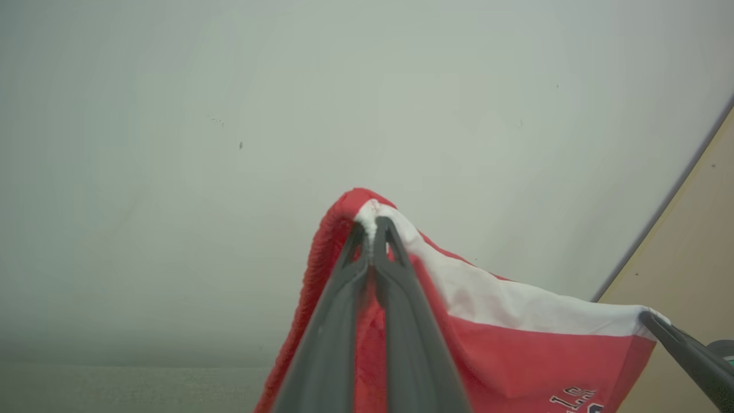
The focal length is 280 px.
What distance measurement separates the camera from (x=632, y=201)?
78.7cm

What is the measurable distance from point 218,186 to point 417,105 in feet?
1.113

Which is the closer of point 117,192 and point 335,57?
point 117,192

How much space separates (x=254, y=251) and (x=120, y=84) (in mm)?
263

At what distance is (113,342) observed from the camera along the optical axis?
37.8cm

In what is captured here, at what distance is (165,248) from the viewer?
37.3cm

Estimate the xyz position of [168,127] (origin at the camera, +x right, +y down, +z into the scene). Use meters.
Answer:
(-0.241, -0.111, 0.330)

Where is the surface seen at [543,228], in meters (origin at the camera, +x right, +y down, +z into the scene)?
(0.467, 0.024, 0.722)

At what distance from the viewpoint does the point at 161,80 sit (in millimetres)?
312

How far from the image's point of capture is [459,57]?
470mm

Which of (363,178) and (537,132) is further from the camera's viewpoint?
(537,132)

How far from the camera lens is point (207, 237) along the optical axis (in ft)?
1.291

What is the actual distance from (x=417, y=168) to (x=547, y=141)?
0.362 meters

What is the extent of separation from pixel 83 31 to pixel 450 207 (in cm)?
59.2

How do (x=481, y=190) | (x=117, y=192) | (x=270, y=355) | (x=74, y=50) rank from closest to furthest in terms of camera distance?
(x=74, y=50)
(x=117, y=192)
(x=270, y=355)
(x=481, y=190)

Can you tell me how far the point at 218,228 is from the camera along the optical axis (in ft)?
1.300

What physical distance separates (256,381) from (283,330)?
0.143m

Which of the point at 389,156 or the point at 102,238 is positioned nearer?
the point at 102,238

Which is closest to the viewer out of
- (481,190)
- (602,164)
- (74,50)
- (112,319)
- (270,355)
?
(74,50)

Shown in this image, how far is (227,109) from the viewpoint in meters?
0.353

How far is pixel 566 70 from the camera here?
0.579 m

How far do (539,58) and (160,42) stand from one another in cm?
63.4

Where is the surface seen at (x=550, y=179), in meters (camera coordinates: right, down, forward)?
(0.468, -0.101, 0.693)
